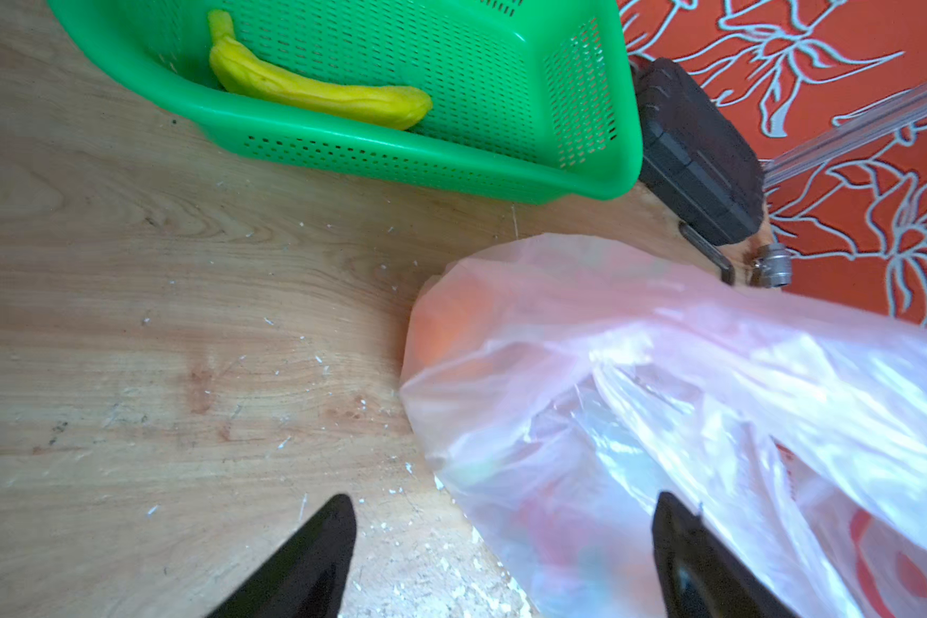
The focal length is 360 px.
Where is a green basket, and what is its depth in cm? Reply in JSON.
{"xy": [530, 131], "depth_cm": 39.2}
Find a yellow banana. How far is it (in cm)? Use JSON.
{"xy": [395, 107], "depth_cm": 28.3}
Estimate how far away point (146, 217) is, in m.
0.221
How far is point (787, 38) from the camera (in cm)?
49.0
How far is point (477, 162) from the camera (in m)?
0.234
